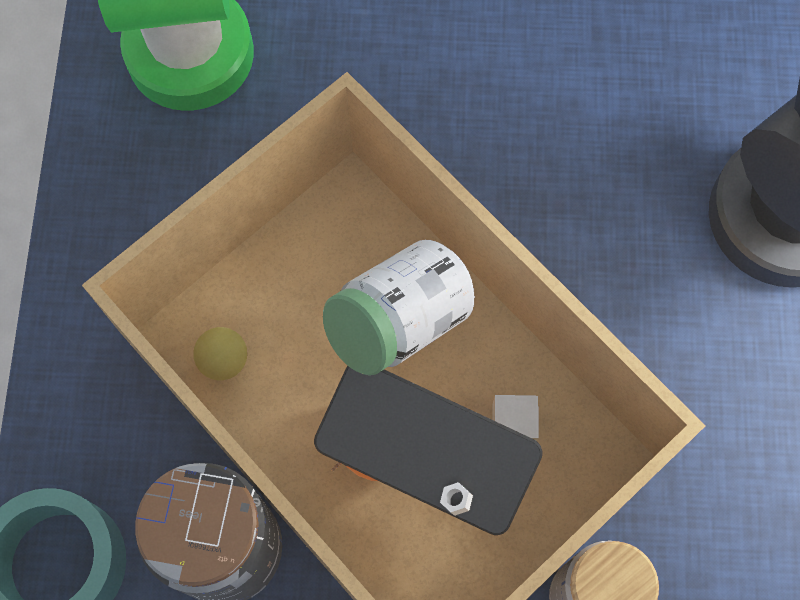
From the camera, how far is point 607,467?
0.943 meters

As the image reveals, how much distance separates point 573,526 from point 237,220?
0.362 metres

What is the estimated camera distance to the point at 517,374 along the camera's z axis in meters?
0.967

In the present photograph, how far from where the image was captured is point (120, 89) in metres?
1.056

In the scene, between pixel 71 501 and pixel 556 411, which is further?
pixel 556 411

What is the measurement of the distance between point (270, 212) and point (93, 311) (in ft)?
0.554

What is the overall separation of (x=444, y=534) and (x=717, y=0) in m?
0.543

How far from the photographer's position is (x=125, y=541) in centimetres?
93.1

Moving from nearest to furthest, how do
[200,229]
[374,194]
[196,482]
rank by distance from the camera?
[196,482] → [200,229] → [374,194]

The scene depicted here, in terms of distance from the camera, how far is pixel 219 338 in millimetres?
936

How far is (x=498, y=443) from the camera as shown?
2.815 ft

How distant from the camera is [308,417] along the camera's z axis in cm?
95.8

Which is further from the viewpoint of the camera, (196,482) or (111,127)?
(111,127)

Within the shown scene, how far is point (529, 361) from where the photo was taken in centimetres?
97.1

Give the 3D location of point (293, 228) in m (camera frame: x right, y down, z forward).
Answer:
(-0.091, -0.061, 1.009)

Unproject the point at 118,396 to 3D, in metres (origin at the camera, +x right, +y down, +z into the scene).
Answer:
(-0.229, 0.079, 0.967)

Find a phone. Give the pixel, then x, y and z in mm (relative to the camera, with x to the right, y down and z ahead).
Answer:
(428,447), at (21, 107, 862)

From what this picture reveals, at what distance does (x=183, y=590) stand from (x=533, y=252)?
1.330ft

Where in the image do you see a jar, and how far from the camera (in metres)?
[398, 307], 0.824 metres
